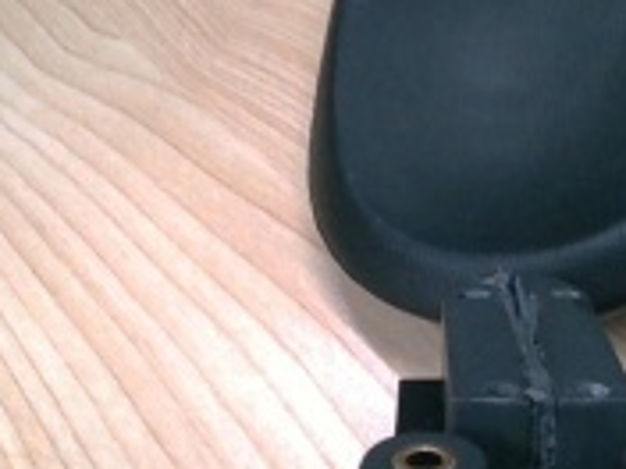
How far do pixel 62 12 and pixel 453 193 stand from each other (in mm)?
168

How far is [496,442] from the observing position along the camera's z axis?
0.244 feet

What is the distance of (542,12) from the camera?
0.486 feet

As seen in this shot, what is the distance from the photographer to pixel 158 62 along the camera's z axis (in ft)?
0.73

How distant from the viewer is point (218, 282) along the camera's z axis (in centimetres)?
17.0

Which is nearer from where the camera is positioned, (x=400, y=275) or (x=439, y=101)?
(x=400, y=275)

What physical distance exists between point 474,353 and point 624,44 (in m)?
0.08

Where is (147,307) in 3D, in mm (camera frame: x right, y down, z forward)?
(-34, 16, 171)

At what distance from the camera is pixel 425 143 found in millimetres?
139

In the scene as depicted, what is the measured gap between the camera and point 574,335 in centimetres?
8.3

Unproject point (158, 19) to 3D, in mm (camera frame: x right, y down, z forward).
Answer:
(-42, -60, 233)

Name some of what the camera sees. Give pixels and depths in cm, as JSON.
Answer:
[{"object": "black slide sandal", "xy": [549, 69], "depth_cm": 13.9}]

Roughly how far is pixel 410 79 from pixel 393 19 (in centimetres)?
1.5

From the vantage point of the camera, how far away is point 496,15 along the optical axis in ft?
0.50

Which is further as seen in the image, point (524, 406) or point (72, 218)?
point (72, 218)

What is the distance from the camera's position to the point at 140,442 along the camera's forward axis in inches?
5.99

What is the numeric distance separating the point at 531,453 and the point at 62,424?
4.42 inches

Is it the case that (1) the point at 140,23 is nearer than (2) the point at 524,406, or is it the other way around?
(2) the point at 524,406
